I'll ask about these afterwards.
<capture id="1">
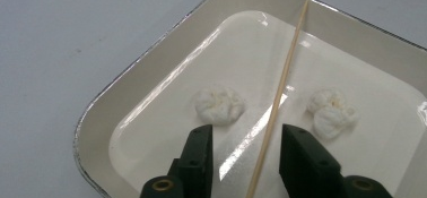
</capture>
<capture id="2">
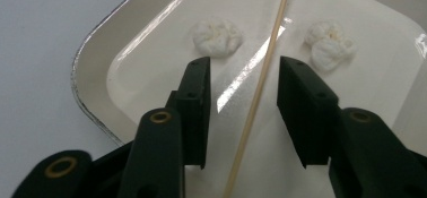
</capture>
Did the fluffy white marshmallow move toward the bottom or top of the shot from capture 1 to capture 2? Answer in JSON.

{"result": "top"}

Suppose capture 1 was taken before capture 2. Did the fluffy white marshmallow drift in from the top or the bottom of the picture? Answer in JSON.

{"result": "the bottom"}

